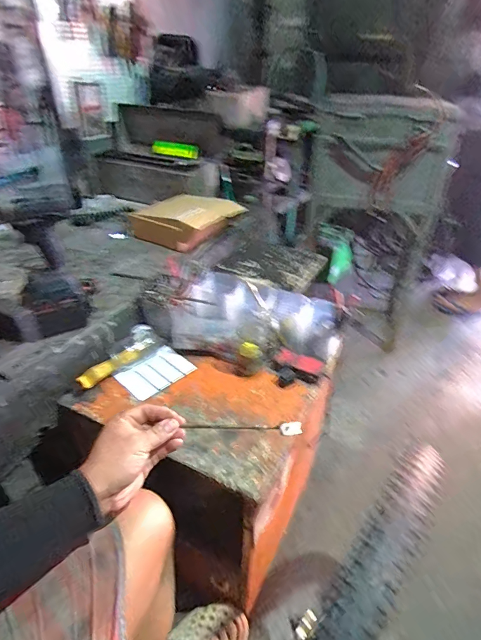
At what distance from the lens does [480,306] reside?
71.50 inches

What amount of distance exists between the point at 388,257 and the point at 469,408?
716 mm

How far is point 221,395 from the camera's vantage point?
793mm

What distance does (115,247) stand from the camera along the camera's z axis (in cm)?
117.6

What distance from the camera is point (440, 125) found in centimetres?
115.0

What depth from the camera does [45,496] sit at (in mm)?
448

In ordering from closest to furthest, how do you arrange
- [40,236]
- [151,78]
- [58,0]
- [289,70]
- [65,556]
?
[65,556] → [40,236] → [58,0] → [151,78] → [289,70]

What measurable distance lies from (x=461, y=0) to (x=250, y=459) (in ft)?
6.367

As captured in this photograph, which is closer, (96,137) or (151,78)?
(96,137)

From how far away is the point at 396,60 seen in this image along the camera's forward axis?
82.93 inches

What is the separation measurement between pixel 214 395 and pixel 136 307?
304mm

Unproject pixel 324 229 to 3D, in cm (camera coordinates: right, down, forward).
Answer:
(41.0, -44.1, 190.6)

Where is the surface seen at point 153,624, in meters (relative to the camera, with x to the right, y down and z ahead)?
(-0.123, 0.430, 0.552)

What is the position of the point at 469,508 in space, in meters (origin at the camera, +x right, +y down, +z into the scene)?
(0.669, 0.552, 1.143)

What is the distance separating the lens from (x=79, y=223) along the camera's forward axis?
130.7 centimetres

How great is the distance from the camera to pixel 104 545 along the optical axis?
18.98 inches

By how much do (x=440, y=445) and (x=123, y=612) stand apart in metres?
1.210

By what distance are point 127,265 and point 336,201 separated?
761mm

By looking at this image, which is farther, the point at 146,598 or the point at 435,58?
the point at 435,58

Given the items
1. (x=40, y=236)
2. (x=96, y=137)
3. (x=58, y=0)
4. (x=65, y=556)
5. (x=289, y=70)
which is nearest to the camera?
(x=65, y=556)

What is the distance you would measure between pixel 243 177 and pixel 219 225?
474 mm

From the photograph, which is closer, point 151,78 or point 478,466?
point 478,466

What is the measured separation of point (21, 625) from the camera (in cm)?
43.0
